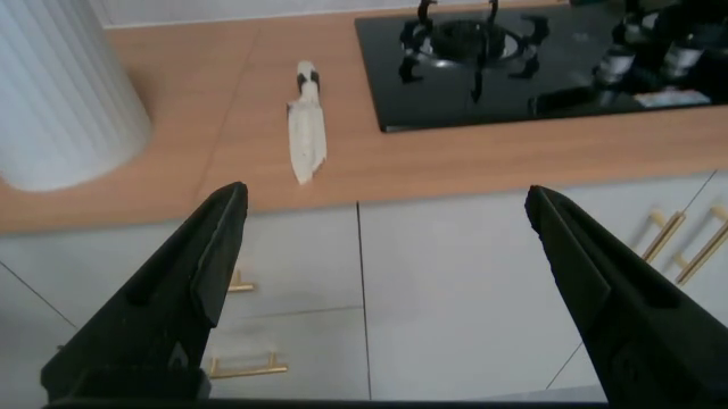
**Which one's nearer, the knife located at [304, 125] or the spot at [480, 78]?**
knife located at [304, 125]

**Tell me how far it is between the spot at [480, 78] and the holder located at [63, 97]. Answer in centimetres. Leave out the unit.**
48.4

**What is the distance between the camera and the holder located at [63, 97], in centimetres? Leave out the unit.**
33.8

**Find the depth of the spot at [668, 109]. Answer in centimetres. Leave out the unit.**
45.8

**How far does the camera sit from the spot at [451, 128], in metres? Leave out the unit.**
0.440

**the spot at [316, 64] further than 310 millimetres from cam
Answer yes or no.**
yes

